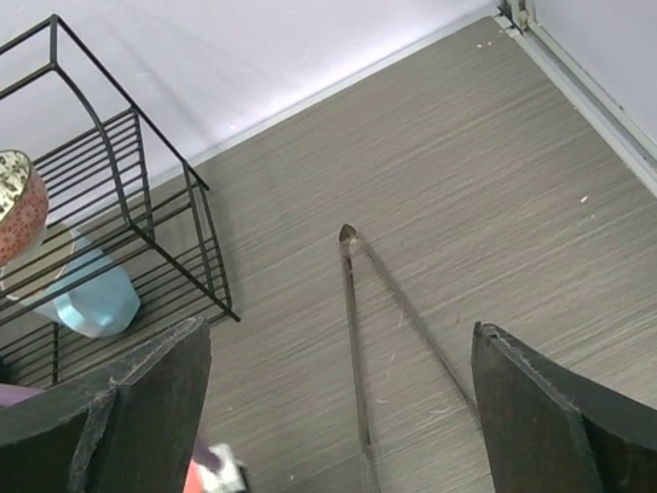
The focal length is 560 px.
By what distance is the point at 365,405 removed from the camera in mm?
455

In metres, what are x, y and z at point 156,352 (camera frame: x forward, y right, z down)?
(0.116, -0.036, 0.022)

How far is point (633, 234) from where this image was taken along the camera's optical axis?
450mm

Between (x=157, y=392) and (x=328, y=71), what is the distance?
0.64 meters

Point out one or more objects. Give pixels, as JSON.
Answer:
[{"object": "black wire rack", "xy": [76, 214]}]

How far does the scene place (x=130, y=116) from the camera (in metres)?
0.66

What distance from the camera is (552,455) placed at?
89 mm

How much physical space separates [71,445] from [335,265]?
46.7 centimetres

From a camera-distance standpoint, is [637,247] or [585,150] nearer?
[637,247]

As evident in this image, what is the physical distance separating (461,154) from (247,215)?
239mm

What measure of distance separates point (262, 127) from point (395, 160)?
19.5 centimetres

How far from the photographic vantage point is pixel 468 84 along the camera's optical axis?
612 mm

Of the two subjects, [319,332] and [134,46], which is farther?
[134,46]

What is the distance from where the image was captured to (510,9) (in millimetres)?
676

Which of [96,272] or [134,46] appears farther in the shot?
[134,46]

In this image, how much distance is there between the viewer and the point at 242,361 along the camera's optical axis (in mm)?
522

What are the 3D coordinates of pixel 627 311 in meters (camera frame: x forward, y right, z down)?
(0.418, 0.230, 0.050)

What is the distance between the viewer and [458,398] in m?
0.43
